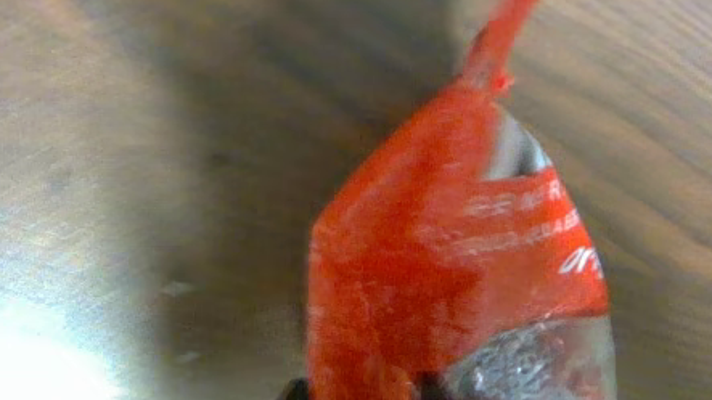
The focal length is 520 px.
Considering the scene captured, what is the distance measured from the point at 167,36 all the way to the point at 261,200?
4.9cm

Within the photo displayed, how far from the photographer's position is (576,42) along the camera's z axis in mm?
192

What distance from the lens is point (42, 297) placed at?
0.401 feet

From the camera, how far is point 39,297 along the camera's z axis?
122mm

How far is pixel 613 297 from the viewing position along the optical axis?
0.185m

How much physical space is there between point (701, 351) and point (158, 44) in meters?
0.220

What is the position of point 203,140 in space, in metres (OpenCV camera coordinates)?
(-0.041, -0.016, 0.140)

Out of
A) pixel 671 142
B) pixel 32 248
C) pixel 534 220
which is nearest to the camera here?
pixel 32 248

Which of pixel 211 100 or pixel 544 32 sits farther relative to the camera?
pixel 544 32

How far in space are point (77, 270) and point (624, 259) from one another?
0.178m

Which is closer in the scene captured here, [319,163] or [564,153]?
[319,163]

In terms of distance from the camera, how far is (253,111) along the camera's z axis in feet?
0.478

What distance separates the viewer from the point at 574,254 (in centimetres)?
14.9

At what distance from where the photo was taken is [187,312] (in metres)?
0.133

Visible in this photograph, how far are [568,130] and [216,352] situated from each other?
0.456ft

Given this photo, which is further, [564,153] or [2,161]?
[564,153]

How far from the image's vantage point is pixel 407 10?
0.167m

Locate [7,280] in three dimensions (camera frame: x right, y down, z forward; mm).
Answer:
(-82, 19, 120)

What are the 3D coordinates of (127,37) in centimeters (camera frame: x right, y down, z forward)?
(-5.9, -4.2, 13.6)

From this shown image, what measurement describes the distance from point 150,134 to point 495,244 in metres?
0.095

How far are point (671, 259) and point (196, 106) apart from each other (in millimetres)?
179

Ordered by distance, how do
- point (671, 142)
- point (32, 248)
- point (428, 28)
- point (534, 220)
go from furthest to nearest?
point (671, 142) > point (428, 28) > point (534, 220) > point (32, 248)

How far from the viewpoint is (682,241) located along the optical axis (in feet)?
0.658
